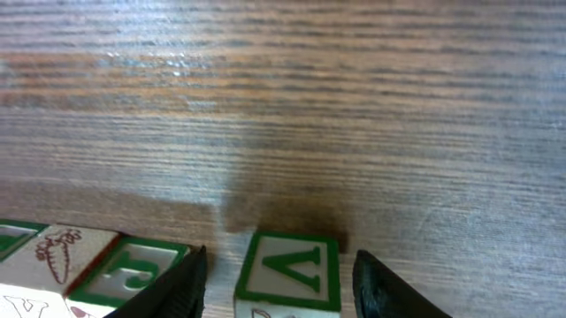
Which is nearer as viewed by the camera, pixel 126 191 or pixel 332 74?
pixel 332 74

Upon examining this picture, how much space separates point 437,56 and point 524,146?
0.118ft

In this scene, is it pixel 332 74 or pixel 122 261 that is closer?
pixel 332 74

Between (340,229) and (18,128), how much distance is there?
11.7cm

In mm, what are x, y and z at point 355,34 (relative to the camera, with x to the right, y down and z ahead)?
(19, -31, 72)

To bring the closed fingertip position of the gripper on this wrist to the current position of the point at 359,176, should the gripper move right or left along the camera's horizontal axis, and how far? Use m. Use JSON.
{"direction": "right", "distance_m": 0.025}

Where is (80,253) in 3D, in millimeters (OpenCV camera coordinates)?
(-72, 35, 102)

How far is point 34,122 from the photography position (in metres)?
0.097

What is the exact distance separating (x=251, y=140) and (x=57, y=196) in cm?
8.3

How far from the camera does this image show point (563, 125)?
7.4 cm

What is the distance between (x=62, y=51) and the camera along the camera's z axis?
85 millimetres

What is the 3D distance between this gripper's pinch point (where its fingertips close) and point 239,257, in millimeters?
22

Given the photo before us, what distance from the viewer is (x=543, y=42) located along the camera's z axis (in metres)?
0.067

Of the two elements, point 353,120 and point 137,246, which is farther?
point 137,246

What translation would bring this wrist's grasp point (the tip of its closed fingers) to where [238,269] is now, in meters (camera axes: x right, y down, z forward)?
(-0.016, 0.009, 0.019)

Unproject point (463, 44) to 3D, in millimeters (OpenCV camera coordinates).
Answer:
(45, -28, 69)

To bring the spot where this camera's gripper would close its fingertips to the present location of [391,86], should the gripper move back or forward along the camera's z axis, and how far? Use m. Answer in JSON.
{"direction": "back", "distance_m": 0.019}

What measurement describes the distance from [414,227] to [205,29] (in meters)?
0.087

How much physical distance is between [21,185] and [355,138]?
0.127 metres

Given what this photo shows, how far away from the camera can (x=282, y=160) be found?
0.090 meters

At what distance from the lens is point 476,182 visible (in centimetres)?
8.4

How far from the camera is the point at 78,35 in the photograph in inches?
3.22

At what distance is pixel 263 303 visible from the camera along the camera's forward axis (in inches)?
3.04

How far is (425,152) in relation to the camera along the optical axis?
0.082m

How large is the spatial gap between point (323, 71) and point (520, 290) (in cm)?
10.2
